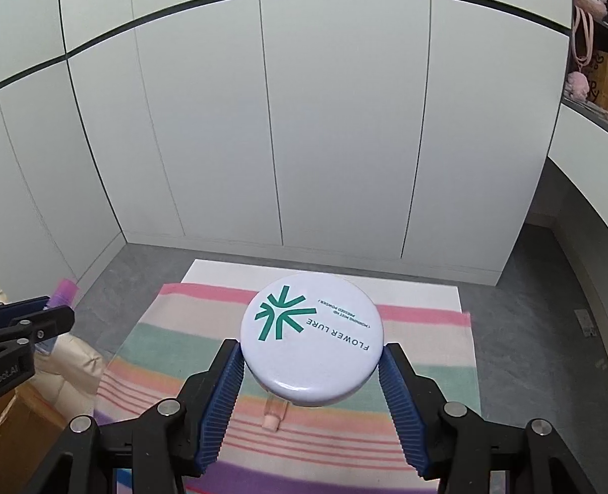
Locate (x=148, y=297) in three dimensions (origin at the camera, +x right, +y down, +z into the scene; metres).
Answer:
(-0.653, 0.203, 1.175)

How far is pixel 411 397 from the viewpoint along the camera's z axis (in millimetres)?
76

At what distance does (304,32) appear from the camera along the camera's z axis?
0.726m

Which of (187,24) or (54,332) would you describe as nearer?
(54,332)

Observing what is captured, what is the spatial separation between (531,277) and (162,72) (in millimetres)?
1726

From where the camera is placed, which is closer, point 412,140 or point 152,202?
point 412,140

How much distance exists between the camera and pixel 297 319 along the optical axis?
11.2 centimetres

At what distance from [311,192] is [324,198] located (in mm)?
49

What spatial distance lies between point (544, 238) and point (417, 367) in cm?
152.4

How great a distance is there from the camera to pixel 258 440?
1.158 feet

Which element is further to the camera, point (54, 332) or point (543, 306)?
point (543, 306)

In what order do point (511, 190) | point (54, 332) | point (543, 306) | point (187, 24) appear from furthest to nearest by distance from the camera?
point (543, 306)
point (511, 190)
point (187, 24)
point (54, 332)

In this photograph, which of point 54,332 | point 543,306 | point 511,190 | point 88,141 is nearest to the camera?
point 54,332

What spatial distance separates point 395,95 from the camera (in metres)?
0.792

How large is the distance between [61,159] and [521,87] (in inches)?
66.54

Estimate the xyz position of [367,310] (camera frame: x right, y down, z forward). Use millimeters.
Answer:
(24, 24, 116)

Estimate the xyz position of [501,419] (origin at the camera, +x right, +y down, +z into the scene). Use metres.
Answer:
(0.611, 0.521, 0.703)

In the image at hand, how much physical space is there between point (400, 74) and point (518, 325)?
0.982m

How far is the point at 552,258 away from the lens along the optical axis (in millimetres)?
1231

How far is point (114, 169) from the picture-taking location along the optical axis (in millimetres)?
1190

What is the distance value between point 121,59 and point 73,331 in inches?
44.11

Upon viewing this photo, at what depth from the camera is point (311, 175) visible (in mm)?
1027

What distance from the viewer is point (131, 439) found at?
0.193 feet
